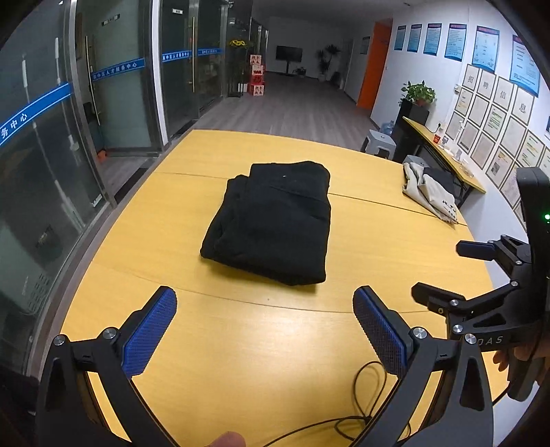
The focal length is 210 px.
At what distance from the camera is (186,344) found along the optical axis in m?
0.35

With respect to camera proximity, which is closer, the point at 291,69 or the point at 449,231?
the point at 449,231

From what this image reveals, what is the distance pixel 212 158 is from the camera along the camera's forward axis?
0.80 meters

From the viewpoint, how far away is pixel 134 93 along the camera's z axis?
1.61m

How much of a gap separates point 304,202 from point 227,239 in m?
0.21

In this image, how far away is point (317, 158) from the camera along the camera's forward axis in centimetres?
87.3

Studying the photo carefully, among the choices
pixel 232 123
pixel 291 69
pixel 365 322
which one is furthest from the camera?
pixel 291 69

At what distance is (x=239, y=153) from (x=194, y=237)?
0.46 metres

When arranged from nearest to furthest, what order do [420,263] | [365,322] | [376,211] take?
[365,322] → [420,263] → [376,211]

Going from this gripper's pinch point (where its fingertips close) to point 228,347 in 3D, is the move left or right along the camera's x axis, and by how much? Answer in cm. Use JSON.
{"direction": "left", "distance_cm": 7.4}

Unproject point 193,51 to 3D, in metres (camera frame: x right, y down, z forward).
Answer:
(-1.027, -2.450, 2.092)

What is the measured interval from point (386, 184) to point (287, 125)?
2.59 metres

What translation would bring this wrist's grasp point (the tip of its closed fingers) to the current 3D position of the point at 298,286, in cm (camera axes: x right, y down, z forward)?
(7.2, 10.1, 33.5)

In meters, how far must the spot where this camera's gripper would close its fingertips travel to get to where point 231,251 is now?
0.33

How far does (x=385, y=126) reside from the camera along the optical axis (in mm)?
2893

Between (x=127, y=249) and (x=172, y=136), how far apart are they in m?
2.38

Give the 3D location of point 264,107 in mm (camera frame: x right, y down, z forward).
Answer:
(-46, -2226, 3552)

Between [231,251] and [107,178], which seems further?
[107,178]

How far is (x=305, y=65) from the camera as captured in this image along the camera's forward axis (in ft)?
18.24

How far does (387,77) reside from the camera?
3.03 meters

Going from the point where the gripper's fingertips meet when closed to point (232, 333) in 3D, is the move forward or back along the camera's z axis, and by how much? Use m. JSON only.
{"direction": "forward", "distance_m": 0.252}

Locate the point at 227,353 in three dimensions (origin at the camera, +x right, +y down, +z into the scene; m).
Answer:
(-0.076, 0.244, 0.351)

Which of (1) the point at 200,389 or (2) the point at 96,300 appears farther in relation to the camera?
(2) the point at 96,300

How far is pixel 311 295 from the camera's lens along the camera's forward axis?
1.486 ft

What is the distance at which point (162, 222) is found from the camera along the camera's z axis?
1.823 ft

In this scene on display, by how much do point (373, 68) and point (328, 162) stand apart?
15.619ft

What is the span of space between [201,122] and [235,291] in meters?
3.10
